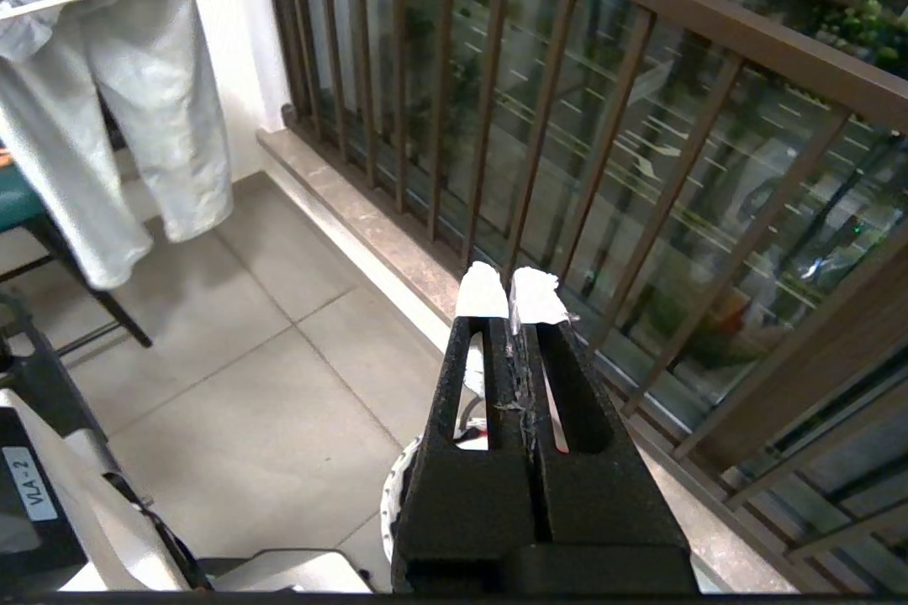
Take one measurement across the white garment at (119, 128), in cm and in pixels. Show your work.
Real size ~ 38.8 cm
Edges: (31, 184), (212, 71)
Size in the image = sqrt((212 - 31)**2 + (184 - 71)**2) = 213 px
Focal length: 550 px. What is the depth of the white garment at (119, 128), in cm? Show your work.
Distance = focal length * real size / size in the image = 550 * 38.8 / 213 = 100.2 cm
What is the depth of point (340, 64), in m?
1.349
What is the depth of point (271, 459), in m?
1.386
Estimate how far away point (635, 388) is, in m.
1.148
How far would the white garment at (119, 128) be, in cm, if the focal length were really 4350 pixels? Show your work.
Distance = focal length * real size / size in the image = 4350 * 38.8 / 213 = 792.4 cm
